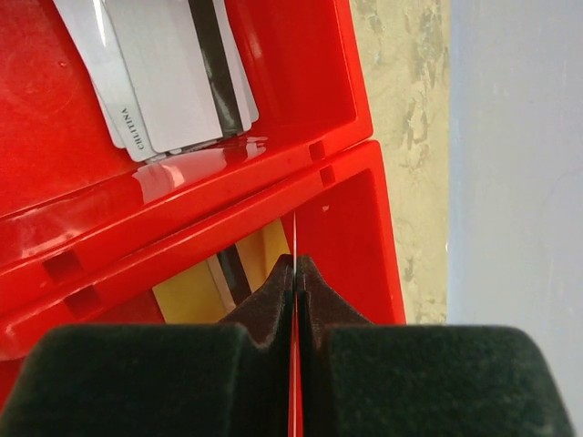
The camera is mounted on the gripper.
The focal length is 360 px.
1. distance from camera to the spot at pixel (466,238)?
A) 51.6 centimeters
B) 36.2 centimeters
B)
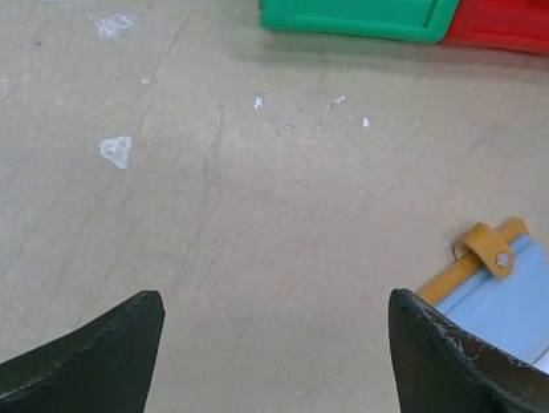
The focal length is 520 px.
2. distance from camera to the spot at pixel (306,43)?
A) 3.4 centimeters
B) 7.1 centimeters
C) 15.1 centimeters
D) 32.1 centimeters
D)
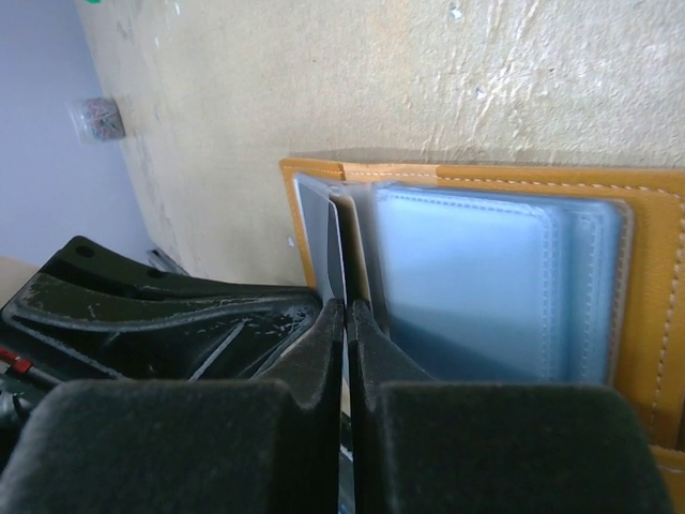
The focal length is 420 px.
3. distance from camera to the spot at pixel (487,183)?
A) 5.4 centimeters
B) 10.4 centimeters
B)
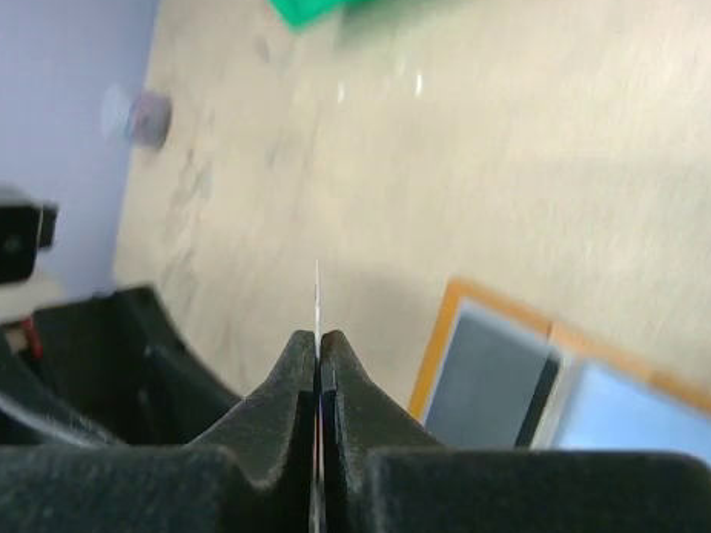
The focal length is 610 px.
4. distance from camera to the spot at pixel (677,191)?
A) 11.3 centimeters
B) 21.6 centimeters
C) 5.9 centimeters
B)
